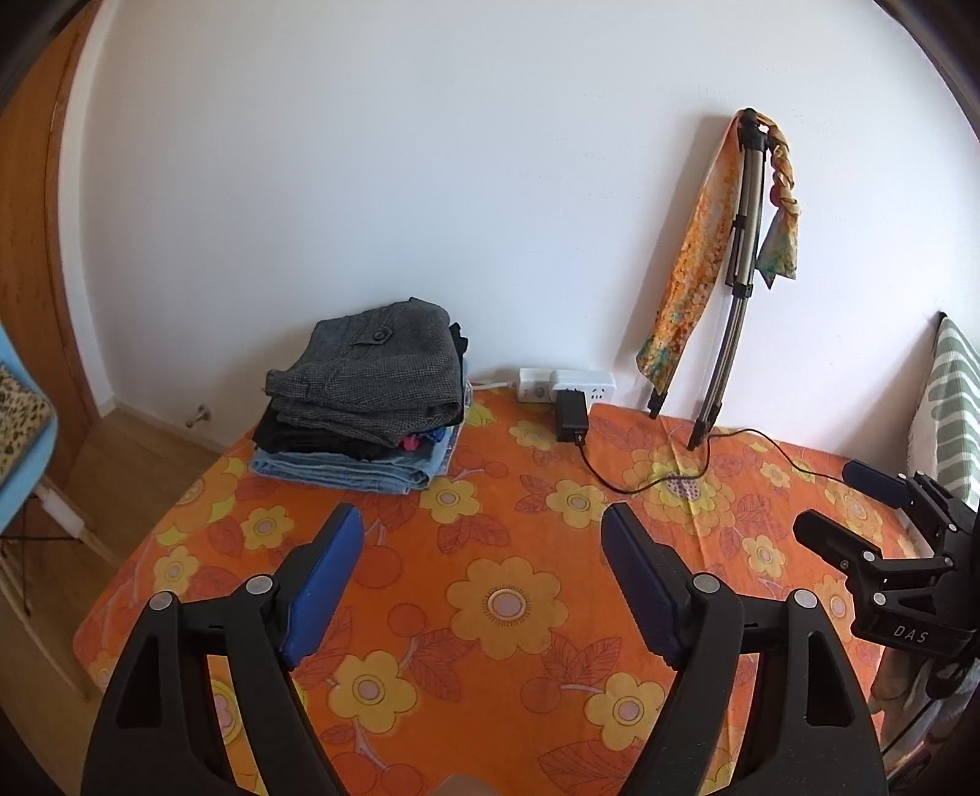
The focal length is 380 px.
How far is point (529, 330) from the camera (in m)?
0.556
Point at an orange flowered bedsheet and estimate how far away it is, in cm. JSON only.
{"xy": [481, 648], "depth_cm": 24.8}
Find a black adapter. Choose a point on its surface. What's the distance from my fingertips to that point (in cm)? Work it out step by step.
Where the fingertips would meet: pixel (481, 504), depth: about 13.1 cm
Black adapter: pixel (569, 401), depth: about 49.4 cm
Ahead = object depth - fingertip depth = 49.4 - 13.1 = 36.3 cm
Right of the fingertips: about 11.8 cm
Down from the fingertips: about -4.2 cm
Straight-line distance = sqrt(ahead^2 + right^2 + down^2) = sqrt(36.3^2 + 11.8^2 + (-4.2)^2) = 38.4 cm
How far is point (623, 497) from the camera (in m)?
0.413
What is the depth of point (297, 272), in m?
0.555
